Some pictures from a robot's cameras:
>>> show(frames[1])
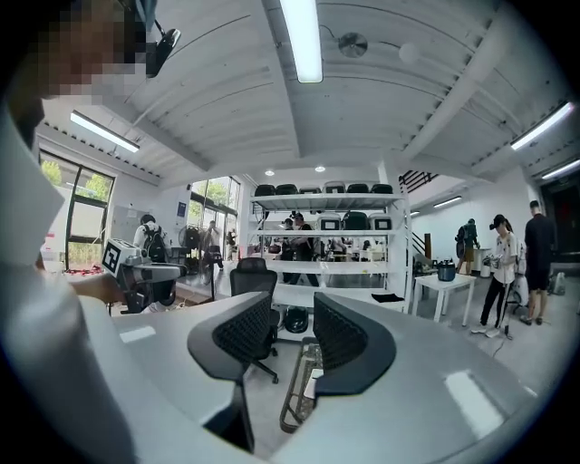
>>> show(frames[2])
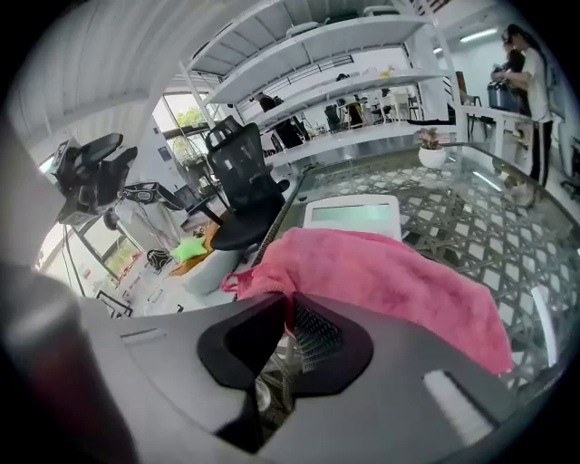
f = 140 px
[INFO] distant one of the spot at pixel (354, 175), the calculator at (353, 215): spot at pixel (354, 175)
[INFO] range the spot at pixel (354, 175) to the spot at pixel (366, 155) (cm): 12
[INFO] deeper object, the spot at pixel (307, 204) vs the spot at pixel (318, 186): spot at pixel (318, 186)
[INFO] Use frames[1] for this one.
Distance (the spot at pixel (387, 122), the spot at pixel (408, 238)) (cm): 155
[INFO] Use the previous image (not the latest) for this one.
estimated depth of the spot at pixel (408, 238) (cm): 125
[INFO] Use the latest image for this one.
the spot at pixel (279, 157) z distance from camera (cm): 122
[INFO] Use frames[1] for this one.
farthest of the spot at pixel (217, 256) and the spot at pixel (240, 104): spot at pixel (217, 256)
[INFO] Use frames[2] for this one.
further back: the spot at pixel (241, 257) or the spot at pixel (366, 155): spot at pixel (241, 257)
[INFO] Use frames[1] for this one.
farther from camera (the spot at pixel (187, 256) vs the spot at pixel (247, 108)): spot at pixel (187, 256)
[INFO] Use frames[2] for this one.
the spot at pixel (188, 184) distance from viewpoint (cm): 352
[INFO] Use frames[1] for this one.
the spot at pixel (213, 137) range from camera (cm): 173
